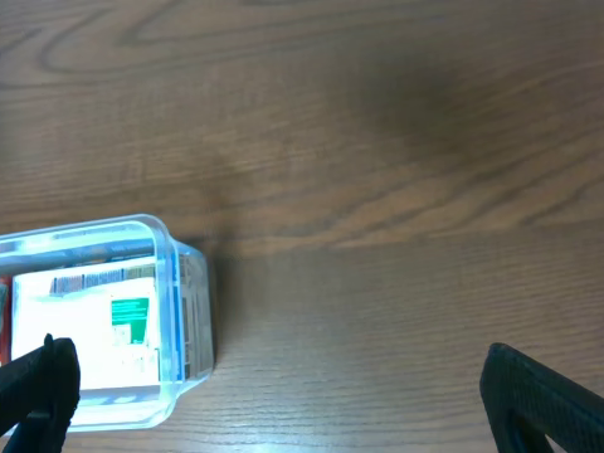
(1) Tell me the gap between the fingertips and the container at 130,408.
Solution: 23.6 cm
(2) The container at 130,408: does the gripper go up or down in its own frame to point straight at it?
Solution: down
